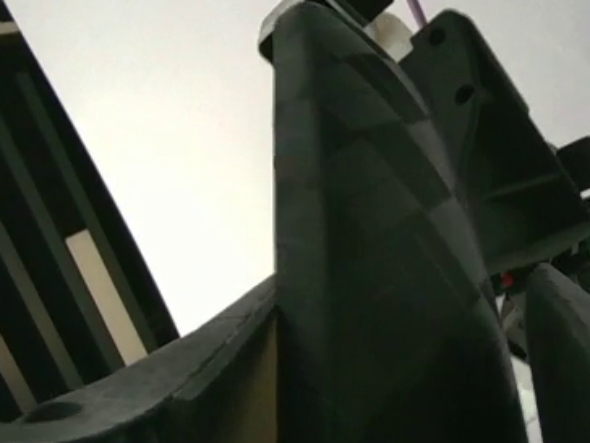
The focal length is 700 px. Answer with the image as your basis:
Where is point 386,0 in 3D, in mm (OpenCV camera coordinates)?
(41, -97, 304)

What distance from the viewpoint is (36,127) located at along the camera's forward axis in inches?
96.38

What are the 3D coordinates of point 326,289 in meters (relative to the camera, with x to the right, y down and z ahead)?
(0.006, 0.012, 0.123)

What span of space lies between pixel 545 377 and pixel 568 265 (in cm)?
25.1

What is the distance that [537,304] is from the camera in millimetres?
121

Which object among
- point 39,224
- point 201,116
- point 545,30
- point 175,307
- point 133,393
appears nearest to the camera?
point 133,393

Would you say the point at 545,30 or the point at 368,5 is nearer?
the point at 368,5

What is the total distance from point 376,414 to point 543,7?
60.2 centimetres

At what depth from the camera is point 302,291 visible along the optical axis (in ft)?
0.406

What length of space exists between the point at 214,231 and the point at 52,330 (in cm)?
162.8

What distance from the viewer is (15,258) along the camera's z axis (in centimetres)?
235.0

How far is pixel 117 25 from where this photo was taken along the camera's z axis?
2.907 feet

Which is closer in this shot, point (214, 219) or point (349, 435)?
point (349, 435)

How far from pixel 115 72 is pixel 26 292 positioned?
1.607 metres

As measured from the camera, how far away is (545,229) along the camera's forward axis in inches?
9.33

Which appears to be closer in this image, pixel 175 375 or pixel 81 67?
pixel 175 375

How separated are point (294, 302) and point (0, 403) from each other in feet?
7.714

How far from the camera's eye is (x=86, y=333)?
2465 mm

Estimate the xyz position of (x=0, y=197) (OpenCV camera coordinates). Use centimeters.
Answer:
(-89.0, -7.9, 234.5)

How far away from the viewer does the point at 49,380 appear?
2.361m

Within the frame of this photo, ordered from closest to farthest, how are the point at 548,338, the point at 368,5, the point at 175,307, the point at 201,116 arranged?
the point at 548,338
the point at 368,5
the point at 201,116
the point at 175,307

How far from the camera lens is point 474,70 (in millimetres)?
248

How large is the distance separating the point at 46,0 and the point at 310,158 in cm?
88.5
